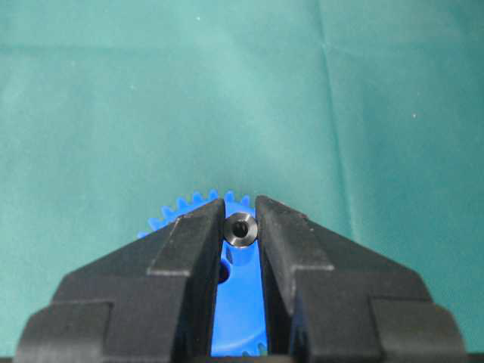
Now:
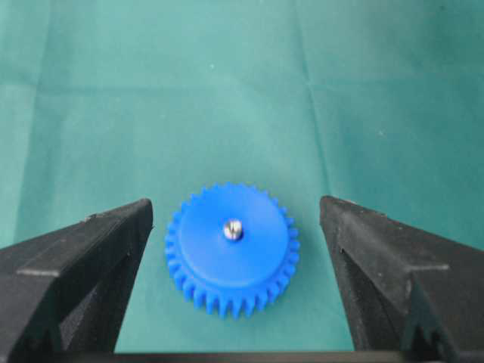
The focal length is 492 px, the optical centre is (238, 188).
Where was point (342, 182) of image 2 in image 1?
[360, 184]
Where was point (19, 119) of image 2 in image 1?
out of view
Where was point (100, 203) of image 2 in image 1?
[50, 210]
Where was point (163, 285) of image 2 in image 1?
hidden
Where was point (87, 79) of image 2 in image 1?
[32, 34]
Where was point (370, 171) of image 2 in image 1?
[397, 168]
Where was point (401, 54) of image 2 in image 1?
[445, 3]
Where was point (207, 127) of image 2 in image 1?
[190, 104]
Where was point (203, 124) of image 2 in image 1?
[185, 100]
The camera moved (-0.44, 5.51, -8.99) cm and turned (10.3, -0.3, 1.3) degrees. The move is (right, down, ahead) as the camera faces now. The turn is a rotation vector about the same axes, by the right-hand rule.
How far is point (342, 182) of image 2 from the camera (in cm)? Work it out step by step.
Same point in image 1: (360, 184)
Lens distortion: small
Corrected for the turn = (360, 184) rotated by (-10.3, 0.3, -1.3) degrees = (365, 270)
Parallax in y = 270 - 182 = 88 px
Pixels from centre = 270 - 188 = 82 px
Depth = (focal length * move down - pixels from centre * move ahead) / parallax = (492 * 5.51 - 82 * (-8.99)) / 88 = (2710.92 - (-737.18)) / 88 = 3448.1 / 88 = 39.2 cm
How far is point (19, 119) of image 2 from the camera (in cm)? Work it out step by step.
Same point in image 1: out of view, so can't triangulate
Depth ~ 40.4 cm
